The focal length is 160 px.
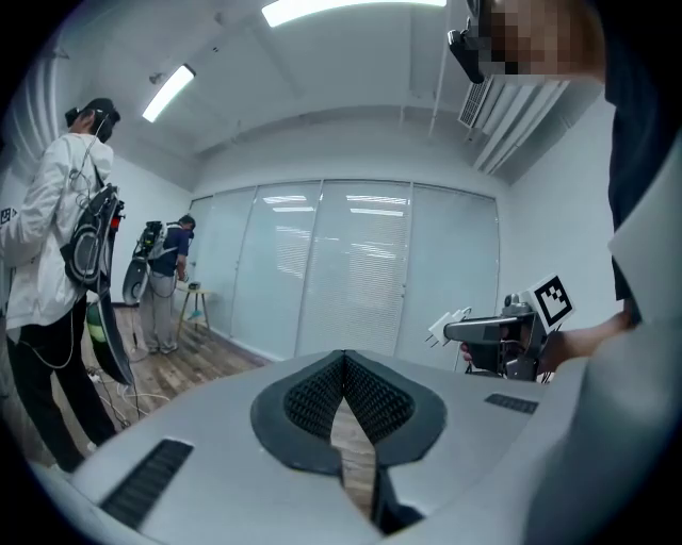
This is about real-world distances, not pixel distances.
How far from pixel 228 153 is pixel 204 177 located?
2.614 feet

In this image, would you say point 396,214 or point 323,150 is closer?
point 396,214

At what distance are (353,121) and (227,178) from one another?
244.2cm

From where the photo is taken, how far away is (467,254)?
4.957ft

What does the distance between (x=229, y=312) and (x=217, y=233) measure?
134.3cm

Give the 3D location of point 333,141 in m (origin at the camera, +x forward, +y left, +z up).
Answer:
(1.995, 0.128, 1.928)

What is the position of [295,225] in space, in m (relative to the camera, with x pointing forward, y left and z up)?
(1.966, 0.586, 0.587)

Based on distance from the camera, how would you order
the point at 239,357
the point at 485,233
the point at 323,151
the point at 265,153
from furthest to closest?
the point at 265,153 > the point at 323,151 > the point at 239,357 > the point at 485,233

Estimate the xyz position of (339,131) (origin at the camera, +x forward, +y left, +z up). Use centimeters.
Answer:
(199.3, 3.5, 213.2)

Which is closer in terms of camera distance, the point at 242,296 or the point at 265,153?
the point at 242,296

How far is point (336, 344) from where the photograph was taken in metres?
1.694

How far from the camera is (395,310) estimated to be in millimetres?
1606

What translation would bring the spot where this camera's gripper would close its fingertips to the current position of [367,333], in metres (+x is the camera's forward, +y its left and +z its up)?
(1.530, -0.263, -0.619)

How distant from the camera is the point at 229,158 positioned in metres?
2.491

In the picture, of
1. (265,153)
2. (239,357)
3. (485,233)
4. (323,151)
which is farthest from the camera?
(265,153)

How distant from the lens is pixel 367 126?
6.256ft

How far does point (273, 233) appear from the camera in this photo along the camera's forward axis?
2.024 metres

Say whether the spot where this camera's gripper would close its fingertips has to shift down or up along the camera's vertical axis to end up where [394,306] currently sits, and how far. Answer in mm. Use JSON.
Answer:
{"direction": "down", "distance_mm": 314}

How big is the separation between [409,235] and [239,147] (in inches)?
143.67

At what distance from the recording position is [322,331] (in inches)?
68.63

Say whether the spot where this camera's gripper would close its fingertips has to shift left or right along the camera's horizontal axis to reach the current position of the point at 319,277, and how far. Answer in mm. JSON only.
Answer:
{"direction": "left", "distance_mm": 266}

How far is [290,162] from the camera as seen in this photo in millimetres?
2107

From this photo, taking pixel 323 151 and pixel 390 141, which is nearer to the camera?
pixel 390 141

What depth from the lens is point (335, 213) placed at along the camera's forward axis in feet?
6.132

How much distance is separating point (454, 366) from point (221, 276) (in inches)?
131.22

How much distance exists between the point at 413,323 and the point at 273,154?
3.186 m

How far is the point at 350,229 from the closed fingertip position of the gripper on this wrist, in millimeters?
1782
